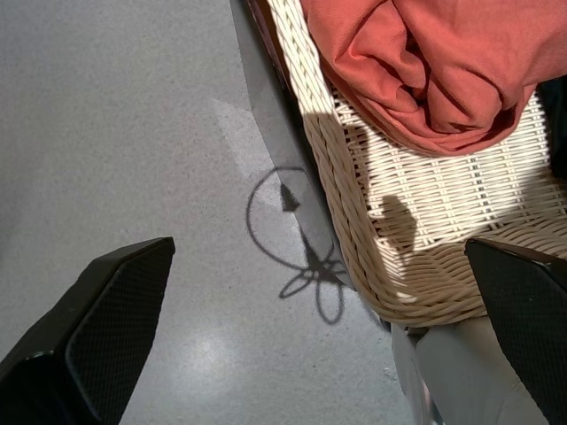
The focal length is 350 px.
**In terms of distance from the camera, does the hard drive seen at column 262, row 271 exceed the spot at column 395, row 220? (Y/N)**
I can't answer that: there isn't a hard drive in the photo.

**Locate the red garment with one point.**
column 424, row 62

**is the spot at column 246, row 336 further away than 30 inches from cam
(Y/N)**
N

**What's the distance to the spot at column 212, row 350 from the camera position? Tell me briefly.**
25.2 inches.

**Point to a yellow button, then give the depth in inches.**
I don't see the yellow button anywhere in the frame.

